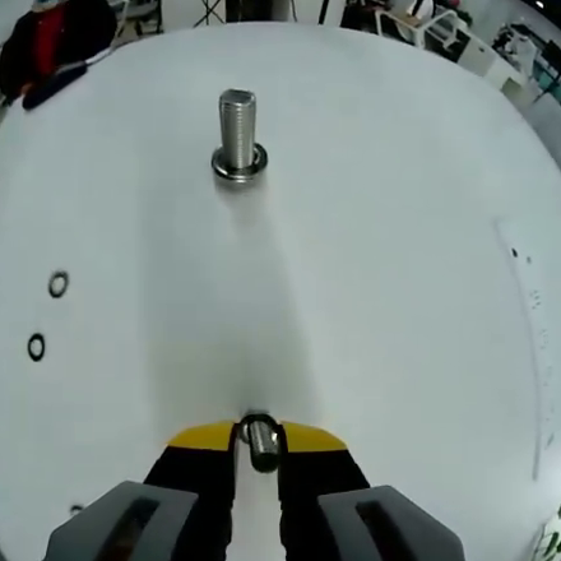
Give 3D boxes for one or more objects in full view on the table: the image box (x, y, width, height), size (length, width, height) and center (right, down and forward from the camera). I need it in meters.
1. silver metal bolt: [212, 89, 56, 93]; [0.034, 0.022, 0.067]; [-0.021, -0.077, 0.143] m

